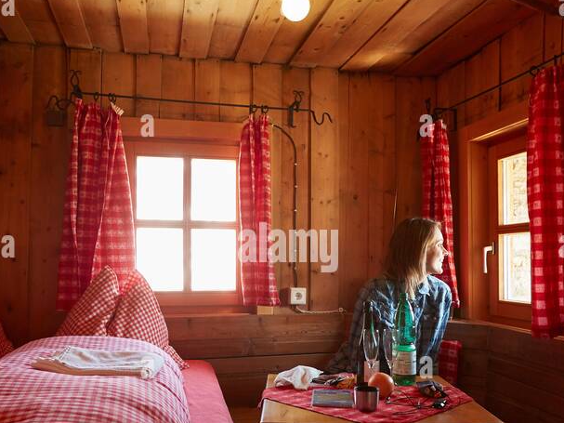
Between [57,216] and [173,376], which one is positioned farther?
[57,216]

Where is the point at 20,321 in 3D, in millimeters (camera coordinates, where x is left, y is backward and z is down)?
(1601, -3115, 684)

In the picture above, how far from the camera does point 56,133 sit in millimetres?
3353

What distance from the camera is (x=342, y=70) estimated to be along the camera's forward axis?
3.81m

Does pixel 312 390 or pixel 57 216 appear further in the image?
pixel 57 216

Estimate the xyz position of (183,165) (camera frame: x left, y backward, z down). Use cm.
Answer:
(66, -356, -29)

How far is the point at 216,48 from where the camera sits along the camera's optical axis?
3.50 metres

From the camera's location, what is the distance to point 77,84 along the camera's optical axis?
3425mm

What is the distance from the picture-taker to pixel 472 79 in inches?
139

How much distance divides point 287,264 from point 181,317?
2.66 ft

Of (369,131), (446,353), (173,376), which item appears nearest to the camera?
(173,376)

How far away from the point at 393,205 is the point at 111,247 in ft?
6.38

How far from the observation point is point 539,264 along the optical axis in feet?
8.49

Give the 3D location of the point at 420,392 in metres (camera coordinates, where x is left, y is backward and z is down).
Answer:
(-0.54, -1.93, 0.71)

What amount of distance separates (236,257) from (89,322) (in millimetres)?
1055

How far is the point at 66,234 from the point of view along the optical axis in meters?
3.14

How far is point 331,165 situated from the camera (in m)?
3.69

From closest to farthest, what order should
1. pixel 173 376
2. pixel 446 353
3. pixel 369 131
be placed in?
pixel 173 376, pixel 446 353, pixel 369 131

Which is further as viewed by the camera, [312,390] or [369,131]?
[369,131]

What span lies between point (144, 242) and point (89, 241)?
0.38 m

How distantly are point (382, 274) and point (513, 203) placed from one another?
0.97 meters

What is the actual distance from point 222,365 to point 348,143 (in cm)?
177

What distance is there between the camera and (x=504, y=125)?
10.3ft
